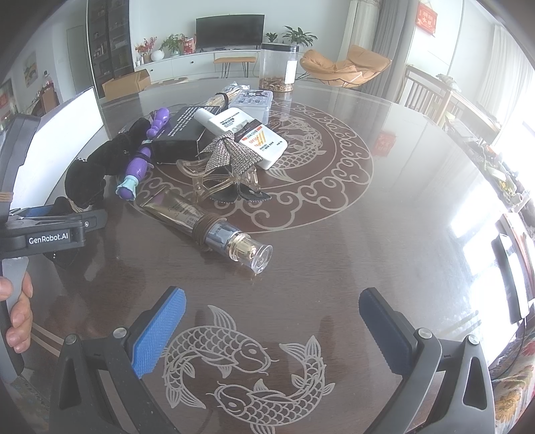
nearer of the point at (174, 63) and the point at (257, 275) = the point at (257, 275)
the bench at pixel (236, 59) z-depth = 2079 millimeters
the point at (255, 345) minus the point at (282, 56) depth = -221 millimeters
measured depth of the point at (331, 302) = 149 millimeters
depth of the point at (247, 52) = 2143 millimeters
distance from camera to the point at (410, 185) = 250 millimeters
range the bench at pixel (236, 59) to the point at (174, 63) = 1005 millimeters
